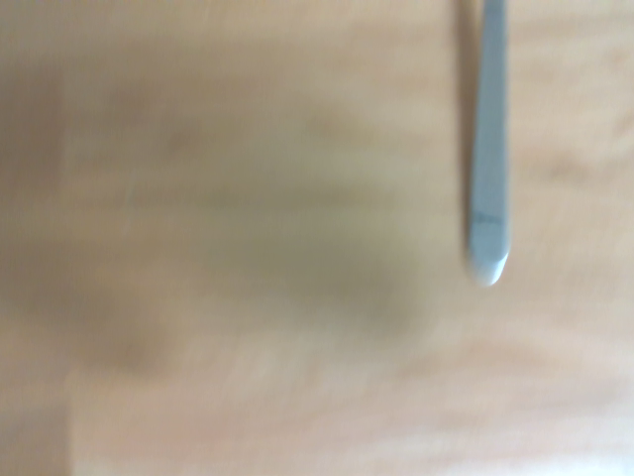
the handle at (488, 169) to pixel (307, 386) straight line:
10 cm
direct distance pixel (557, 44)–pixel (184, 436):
18 cm
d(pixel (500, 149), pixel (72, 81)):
15 cm
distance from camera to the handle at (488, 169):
20 cm
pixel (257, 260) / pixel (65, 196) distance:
7 cm
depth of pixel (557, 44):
21 cm
